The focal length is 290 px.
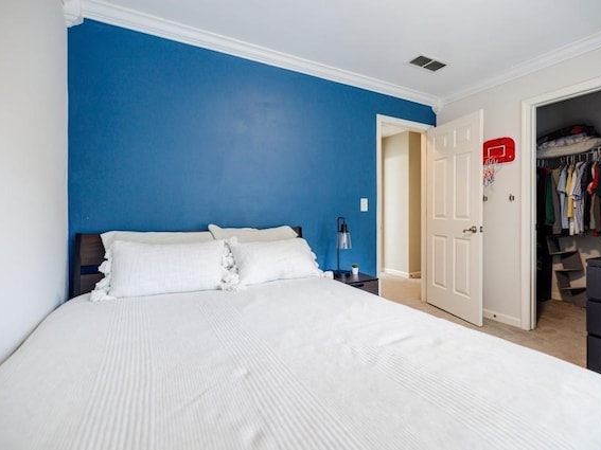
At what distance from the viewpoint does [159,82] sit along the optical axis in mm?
2129

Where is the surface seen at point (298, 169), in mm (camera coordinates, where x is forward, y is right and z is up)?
(2662, -19, 498)

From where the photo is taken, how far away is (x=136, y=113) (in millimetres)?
2059

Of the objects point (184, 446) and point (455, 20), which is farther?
point (455, 20)

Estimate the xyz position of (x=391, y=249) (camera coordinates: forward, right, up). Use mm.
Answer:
(5255, 1627, -435)

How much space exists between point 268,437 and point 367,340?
53 centimetres

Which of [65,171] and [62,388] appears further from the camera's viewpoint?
[65,171]

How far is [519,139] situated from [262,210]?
2.50m

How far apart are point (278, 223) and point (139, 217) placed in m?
1.06

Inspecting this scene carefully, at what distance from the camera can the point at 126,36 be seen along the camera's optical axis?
204cm

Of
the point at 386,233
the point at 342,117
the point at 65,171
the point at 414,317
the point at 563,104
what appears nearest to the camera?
the point at 414,317

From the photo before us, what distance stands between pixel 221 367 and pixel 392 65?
9.26ft

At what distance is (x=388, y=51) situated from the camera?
2.44 metres

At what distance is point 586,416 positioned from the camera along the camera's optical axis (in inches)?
24.0

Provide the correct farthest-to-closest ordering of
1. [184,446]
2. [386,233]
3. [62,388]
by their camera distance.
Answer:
1. [386,233]
2. [62,388]
3. [184,446]

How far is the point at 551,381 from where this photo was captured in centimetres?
73

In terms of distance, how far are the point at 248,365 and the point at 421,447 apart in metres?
0.49

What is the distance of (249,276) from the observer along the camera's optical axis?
71.2 inches

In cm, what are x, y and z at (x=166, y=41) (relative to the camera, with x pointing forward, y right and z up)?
(216, -98, 134)

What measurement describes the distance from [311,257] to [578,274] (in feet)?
11.9

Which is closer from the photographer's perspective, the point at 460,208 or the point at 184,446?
the point at 184,446

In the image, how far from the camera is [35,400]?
26.7 inches

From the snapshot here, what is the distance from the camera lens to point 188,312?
1.34 m
